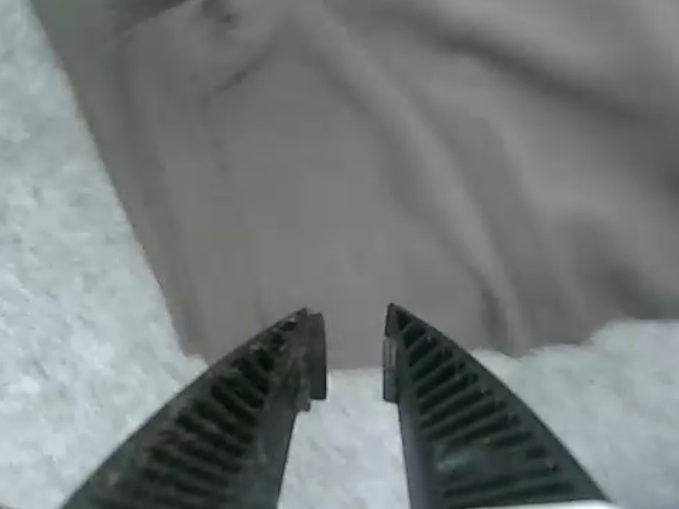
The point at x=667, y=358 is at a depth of 20 cm.
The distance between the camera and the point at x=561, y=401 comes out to 21 cm.
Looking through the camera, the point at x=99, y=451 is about 23 cm away.
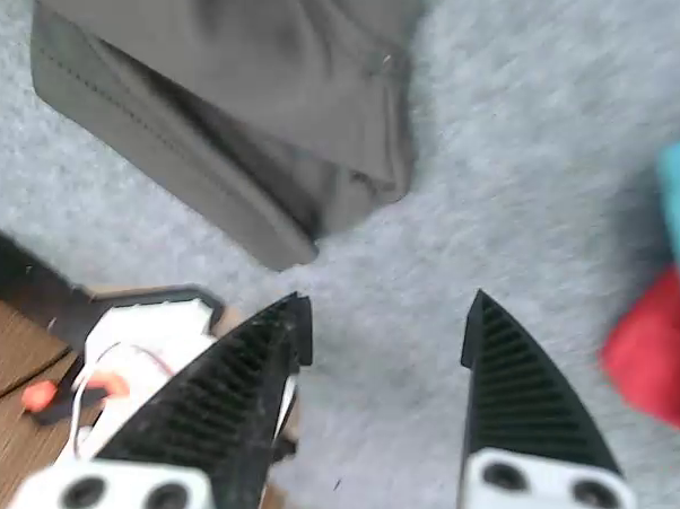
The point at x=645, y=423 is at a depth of 24 cm.
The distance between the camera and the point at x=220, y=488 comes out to 8 cm.
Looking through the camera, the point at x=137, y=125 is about 18 cm away.
